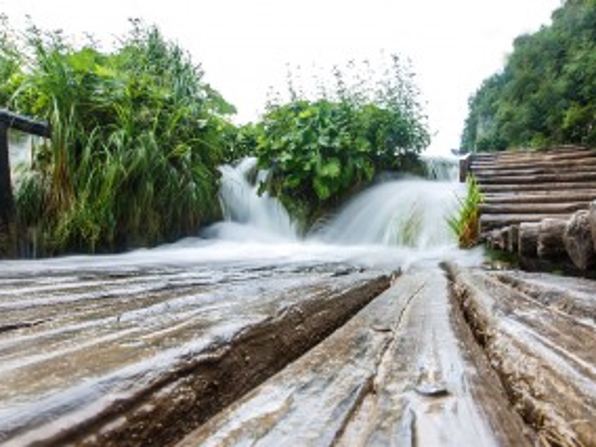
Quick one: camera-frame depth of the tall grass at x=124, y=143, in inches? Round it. 132 in
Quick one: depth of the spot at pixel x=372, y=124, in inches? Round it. 183 in
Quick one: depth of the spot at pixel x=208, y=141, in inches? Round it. 155 in
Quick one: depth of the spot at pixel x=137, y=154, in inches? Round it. 131 in
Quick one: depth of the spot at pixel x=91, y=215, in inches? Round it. 123 in
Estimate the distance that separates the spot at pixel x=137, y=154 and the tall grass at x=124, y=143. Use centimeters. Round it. 12 cm
